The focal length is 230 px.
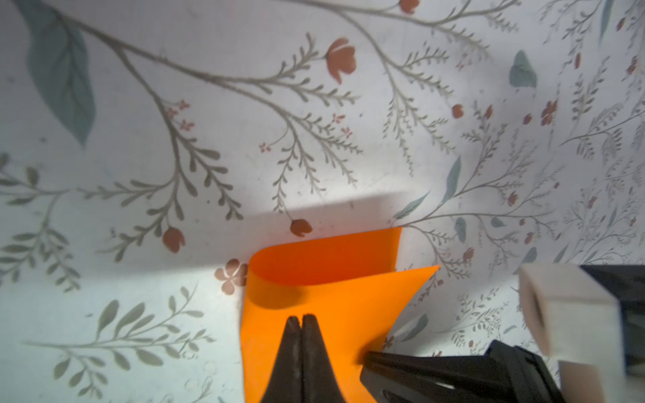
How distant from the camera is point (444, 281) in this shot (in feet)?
0.565

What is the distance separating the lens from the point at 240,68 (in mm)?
86

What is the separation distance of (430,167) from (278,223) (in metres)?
0.096

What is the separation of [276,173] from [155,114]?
4.9cm

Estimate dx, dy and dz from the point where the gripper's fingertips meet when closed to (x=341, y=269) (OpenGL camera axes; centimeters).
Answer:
(2.2, 1.4, -3.4)

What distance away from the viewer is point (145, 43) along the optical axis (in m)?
0.075

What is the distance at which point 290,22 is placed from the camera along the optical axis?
8.8cm

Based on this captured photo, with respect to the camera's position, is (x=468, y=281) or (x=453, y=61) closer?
(x=453, y=61)

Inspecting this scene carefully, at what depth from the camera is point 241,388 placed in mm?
129

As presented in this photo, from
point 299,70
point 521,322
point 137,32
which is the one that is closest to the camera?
point 137,32

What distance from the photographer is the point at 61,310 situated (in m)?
0.087

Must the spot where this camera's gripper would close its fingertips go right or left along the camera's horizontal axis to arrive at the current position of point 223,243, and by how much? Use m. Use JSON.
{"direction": "left", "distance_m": 0.035}

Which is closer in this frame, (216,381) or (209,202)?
(209,202)

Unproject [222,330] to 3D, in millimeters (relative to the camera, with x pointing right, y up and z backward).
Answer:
(-41, -62, -115)

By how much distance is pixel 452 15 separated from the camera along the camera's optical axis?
0.113 m

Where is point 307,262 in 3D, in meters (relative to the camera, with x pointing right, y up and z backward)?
(0.002, -0.031, -0.120)

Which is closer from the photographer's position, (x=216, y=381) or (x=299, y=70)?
(x=299, y=70)

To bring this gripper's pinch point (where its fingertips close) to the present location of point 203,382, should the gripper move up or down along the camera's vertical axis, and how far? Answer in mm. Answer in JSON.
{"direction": "down", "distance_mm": 40}

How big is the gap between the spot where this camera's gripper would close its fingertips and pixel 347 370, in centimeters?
9.3

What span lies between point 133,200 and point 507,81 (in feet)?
0.685

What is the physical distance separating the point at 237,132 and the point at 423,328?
0.193m

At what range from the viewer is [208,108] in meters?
0.086

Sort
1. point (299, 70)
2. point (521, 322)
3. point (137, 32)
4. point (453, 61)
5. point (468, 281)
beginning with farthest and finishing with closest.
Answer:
point (521, 322) → point (468, 281) → point (453, 61) → point (299, 70) → point (137, 32)

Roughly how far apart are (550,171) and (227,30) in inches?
9.94

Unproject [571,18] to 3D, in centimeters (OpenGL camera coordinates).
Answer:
(17.1, 10.7, -14.3)

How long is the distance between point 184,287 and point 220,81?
0.274 ft

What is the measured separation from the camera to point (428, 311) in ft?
0.574
